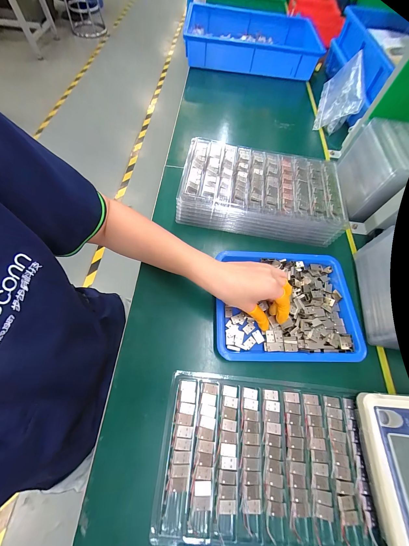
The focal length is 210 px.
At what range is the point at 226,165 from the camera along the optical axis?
40.5 cm

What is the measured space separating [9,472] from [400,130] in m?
0.781

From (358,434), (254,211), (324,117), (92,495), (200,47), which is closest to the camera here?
(92,495)

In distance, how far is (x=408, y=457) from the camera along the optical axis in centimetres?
23.9

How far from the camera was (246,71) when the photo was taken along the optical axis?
0.716 m

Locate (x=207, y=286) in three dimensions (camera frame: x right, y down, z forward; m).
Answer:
(0.004, 0.018, 0.283)

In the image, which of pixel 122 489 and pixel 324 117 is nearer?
pixel 122 489

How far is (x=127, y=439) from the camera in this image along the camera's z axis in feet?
0.873

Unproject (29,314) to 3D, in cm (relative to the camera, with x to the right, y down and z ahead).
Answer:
(-15.4, 3.6, 18.9)

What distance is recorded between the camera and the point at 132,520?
0.770 feet

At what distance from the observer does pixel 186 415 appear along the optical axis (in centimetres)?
27.3

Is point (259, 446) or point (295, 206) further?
point (295, 206)

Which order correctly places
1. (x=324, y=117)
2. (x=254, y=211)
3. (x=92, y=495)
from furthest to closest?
(x=324, y=117), (x=254, y=211), (x=92, y=495)

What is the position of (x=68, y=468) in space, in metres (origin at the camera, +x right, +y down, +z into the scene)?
(-0.224, 0.320, 0.353)

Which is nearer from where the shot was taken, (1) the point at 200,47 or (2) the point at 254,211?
(2) the point at 254,211

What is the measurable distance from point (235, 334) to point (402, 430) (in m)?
0.216

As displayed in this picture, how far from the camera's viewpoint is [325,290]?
363mm

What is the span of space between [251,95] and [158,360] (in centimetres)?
83.2

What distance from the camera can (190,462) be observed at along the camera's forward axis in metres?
0.253

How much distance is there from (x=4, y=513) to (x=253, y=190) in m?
1.291

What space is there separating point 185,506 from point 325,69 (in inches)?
45.06

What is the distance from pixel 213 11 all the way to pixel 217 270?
1.039 meters

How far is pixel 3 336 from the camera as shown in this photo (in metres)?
0.169
